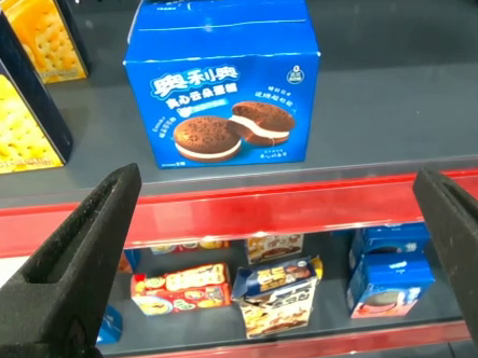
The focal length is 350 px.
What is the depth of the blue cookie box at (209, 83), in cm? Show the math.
Real size ≈ 11.2 cm
Opposite edges: (131, 83), (315, 83)
Size in pixels = 315 - 131 = 184 px
Distance = focal length * real size / size in pixels = 350 * 11.2 / 184 = 21.3 cm
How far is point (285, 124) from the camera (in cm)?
24.4
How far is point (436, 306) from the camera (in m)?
0.623
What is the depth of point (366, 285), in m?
0.540
